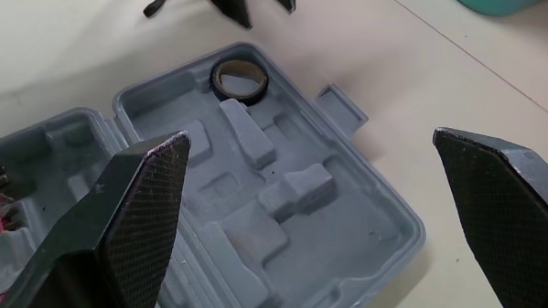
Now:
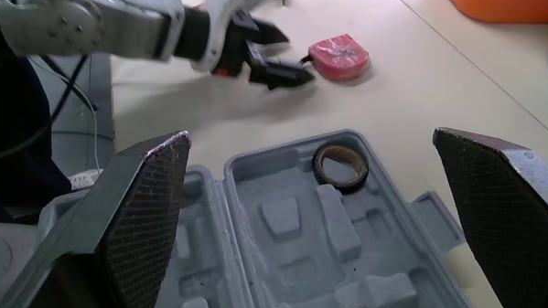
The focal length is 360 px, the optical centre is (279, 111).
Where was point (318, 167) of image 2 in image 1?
[217, 85]
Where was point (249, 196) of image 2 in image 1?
[148, 129]
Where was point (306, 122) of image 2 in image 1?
[195, 44]
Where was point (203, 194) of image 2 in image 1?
[95, 137]
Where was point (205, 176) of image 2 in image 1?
[91, 118]
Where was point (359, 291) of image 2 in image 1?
[281, 189]
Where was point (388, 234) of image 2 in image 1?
[298, 133]
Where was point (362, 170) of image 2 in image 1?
[262, 79]
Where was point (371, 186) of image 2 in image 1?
[274, 93]
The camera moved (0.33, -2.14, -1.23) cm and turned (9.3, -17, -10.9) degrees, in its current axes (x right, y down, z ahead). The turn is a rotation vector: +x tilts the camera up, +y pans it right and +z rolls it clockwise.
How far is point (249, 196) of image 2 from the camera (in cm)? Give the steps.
Same point in image 1: (148, 129)
Lens distortion: small
Without the rotation = (148, 129) rotated by (-9.3, 17, 10.9) degrees = (252, 171)
Shift in y = 171 - 196 = -25 px
Pixels from centre = 171 - 111 = 60 px
Depth = (focal length * move down - pixels from centre * move ahead) / shift = (360 * (-2.14) - 60 * (-1.23)) / (-25) = (-770.4 - (-73.8)) / (-25) = -696.6 / (-25) = 27.9 cm
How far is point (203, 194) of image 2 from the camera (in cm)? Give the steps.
Same point in image 1: (95, 137)
Lens distortion: small
Without the rotation = (95, 137) rotated by (-9.3, 17, 10.9) degrees = (206, 168)
Shift in y = 168 - 194 = -26 px
Pixels from centre = 168 - 111 = 57 px
Depth = (focal length * move down - pixels from centre * move ahead) / shift = (360 * (-2.14) - 57 * (-1.23)) / (-26) = (-770.4 - (-70.11)) / (-26) = -700.29 / (-26) = 26.9 cm
